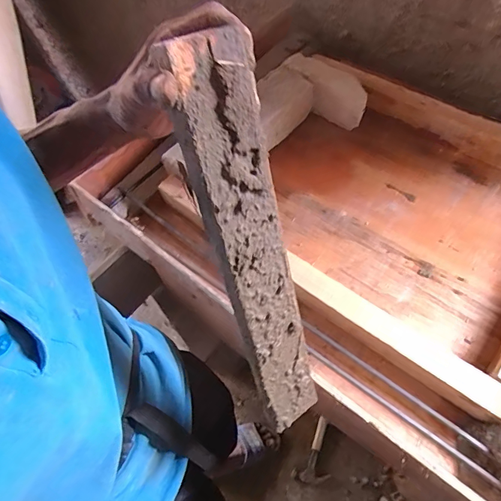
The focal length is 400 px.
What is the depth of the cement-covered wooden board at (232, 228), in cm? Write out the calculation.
Edge pixels: (193, 33), (302, 415)
Real size ≈ 33.7 cm
Size in the image = √((302 − 193)² + (415 − 33)²) = 397 px
Depth = focal length × real size / size in the image = 400 × 33.7 / 397 = 34.0 cm
